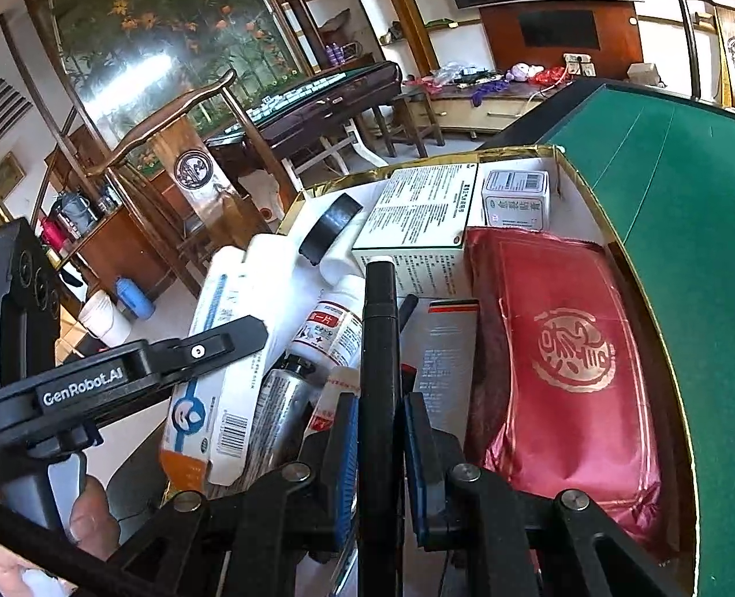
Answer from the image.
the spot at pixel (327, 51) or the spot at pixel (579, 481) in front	spot at pixel (579, 481)
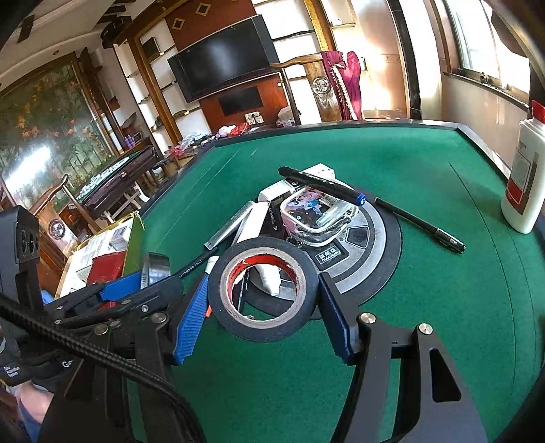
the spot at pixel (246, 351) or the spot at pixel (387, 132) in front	spot at pixel (246, 351)
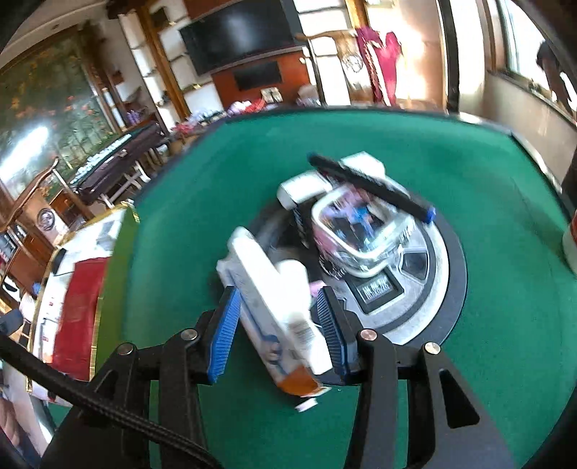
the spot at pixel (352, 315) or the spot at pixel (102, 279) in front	spot at pixel (352, 315)
